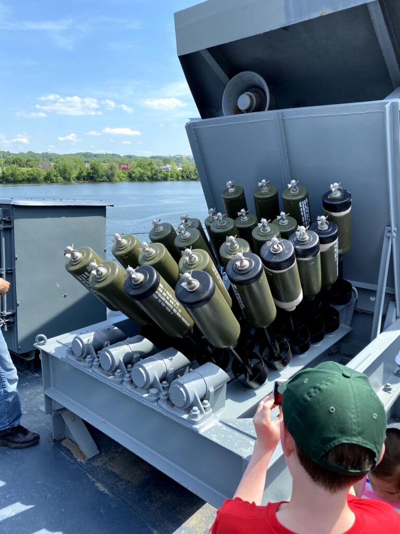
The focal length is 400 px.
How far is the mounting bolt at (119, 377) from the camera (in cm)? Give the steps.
Opposite edges: (119, 369), (119, 383)
Actual size ≈ 7.8 cm
Size in pixels = 383 - 369 = 14 px
Distance = focal length × actual size / size in pixels = 400 × 7.8 / 14 = 222.9 cm
